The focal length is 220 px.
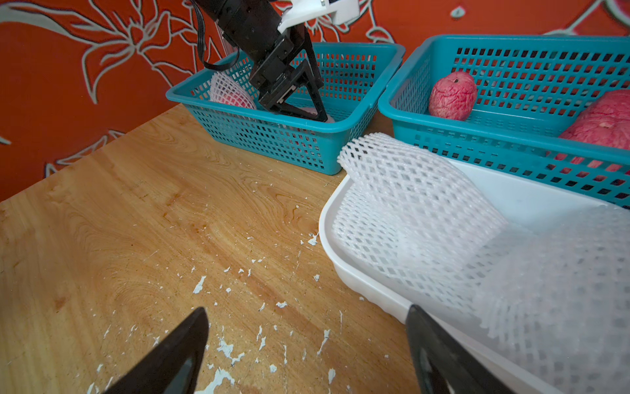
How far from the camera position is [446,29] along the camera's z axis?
39.0cm

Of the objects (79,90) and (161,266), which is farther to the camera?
(79,90)

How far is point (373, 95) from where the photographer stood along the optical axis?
0.280 metres

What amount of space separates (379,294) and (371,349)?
0.063 m

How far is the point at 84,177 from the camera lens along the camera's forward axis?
17.37 inches

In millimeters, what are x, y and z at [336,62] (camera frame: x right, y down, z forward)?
(58, -243, 445)

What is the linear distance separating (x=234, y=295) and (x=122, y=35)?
641mm

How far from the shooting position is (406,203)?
7.04 inches

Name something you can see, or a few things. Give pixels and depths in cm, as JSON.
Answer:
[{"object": "white tray", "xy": [358, 273], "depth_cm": 17.2}]

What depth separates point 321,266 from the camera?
25.1cm

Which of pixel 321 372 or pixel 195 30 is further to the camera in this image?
pixel 195 30

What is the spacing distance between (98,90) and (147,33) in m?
0.179

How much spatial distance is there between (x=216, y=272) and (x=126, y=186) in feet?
0.916

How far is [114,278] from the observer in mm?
278

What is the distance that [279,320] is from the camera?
0.220 m

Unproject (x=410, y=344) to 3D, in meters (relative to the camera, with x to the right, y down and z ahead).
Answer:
(0.043, 0.060, 0.093)

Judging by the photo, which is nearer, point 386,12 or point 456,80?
point 456,80

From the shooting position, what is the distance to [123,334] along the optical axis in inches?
9.13
